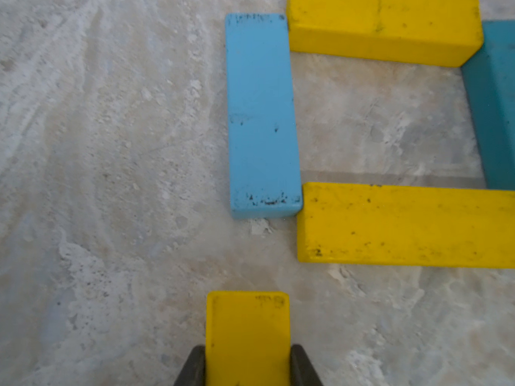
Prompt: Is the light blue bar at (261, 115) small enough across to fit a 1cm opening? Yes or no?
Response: no

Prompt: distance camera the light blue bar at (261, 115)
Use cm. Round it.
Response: Looks like 11cm.

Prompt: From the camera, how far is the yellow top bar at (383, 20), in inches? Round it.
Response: I'd estimate 5in.

